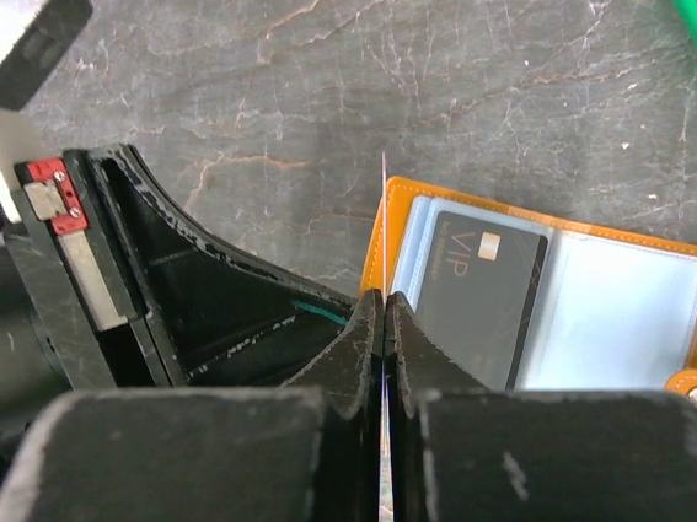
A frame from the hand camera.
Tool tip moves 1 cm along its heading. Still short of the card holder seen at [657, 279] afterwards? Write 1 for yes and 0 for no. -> 1
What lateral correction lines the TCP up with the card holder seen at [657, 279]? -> 11.2 cm right
